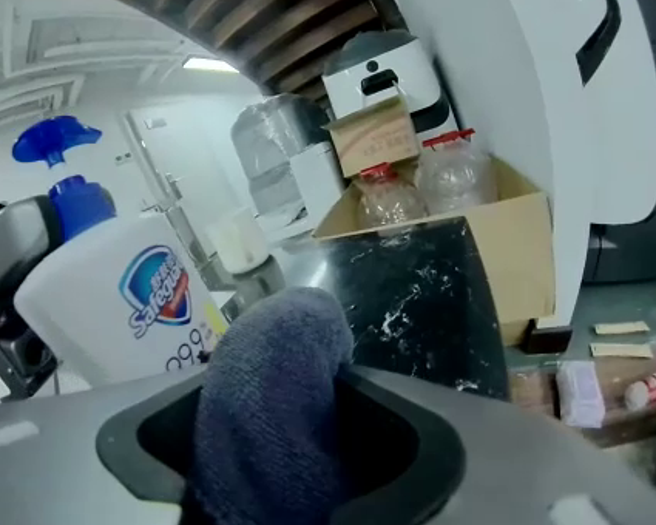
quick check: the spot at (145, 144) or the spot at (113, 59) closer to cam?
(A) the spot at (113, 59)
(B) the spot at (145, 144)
A
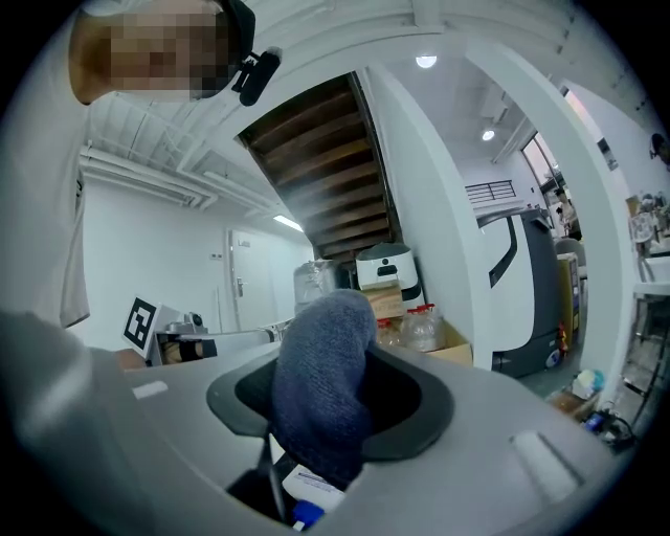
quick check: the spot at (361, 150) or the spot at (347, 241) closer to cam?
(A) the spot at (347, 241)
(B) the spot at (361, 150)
B
